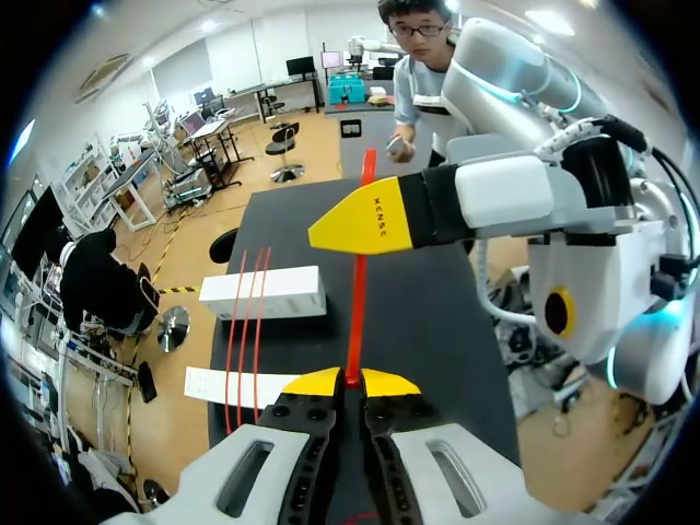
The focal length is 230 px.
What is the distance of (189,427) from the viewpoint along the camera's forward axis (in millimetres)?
921

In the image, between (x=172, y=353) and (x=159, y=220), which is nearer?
(x=172, y=353)

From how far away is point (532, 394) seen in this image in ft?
2.62

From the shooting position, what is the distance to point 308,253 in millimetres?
627

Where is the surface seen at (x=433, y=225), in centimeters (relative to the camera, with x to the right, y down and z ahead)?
(2.6, -1.5, 7.3)

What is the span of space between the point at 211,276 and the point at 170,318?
0.50m

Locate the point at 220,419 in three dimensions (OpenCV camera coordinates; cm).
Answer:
(-30.3, 33.5, 37.6)

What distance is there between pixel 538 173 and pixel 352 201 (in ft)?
0.22

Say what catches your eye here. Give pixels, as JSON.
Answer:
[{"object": "red tape", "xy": [358, 295]}]

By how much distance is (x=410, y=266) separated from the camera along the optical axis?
0.59m

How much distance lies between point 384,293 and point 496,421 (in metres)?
0.41

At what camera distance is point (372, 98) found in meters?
1.40

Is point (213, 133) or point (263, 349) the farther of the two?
point (213, 133)

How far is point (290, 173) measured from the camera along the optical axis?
225.5 cm

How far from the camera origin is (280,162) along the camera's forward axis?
2530 millimetres

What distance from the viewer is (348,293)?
21.71 inches

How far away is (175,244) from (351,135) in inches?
77.63

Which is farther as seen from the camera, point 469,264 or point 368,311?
point 469,264
